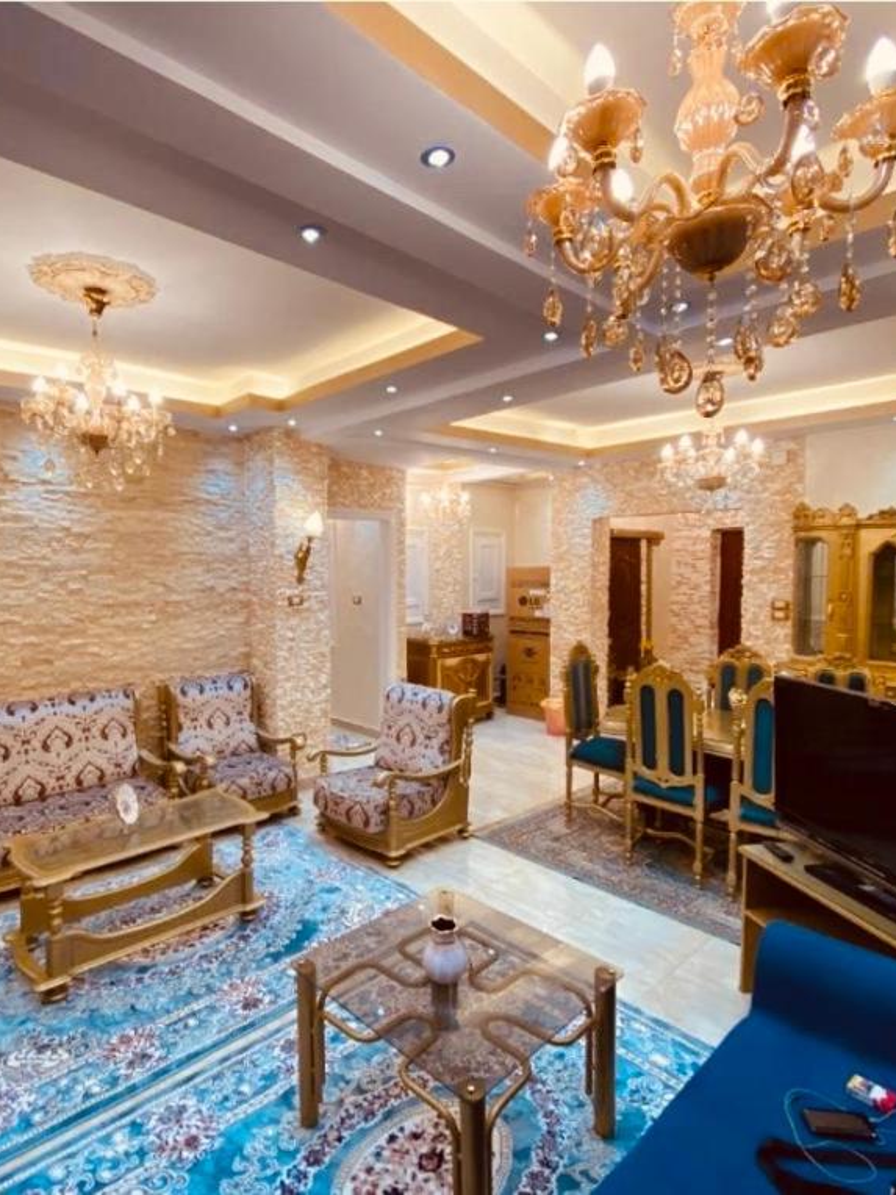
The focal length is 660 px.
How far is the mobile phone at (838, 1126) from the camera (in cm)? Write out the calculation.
Edge pixels: (800, 1118), (876, 1128)
Actual size parallel to the image plane ~ 16.4 cm
Size in the image = sqrt((876 - 800)**2 + (1128 - 1118)**2) = 77 px
Distance = focal length * actual size / size in the image = 660 * 16.4 / 77 = 140.6 cm
